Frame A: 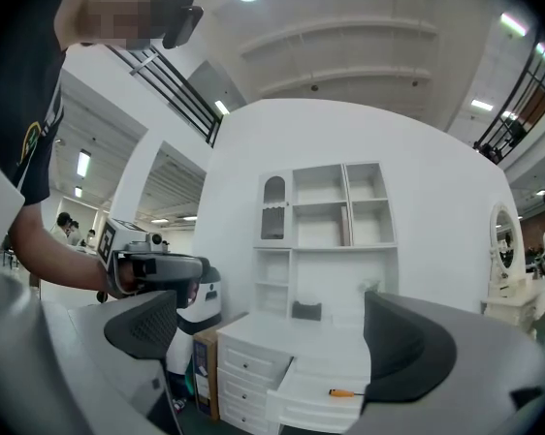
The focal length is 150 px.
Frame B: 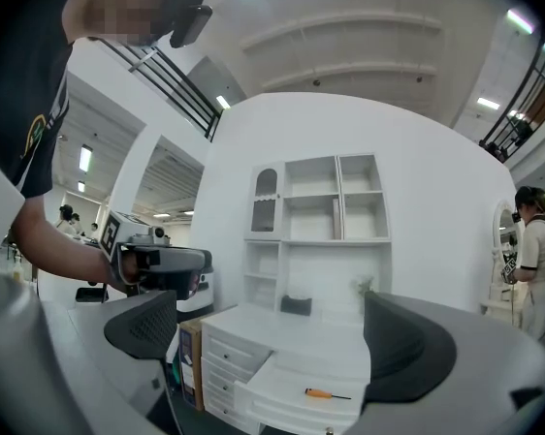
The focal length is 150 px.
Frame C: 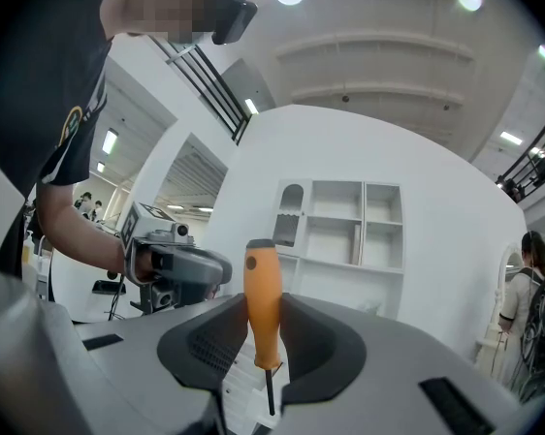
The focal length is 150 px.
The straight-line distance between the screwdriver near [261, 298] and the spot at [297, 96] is 561 cm.
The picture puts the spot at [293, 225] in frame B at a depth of 126 cm.
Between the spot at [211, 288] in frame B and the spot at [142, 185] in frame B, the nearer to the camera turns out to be the spot at [211, 288] in frame B.
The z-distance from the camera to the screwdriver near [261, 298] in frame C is 10 cm.
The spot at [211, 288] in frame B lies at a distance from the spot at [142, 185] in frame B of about 324 cm.
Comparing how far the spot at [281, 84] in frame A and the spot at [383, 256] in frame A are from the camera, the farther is the spot at [281, 84] in frame A.
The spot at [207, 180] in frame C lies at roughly 281 cm from the camera.
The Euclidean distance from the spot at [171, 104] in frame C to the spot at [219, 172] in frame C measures 125 cm.
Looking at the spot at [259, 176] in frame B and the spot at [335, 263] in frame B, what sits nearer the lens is the spot at [335, 263] in frame B.
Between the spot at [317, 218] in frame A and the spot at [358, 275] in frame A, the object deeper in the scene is the spot at [317, 218] in frame A.
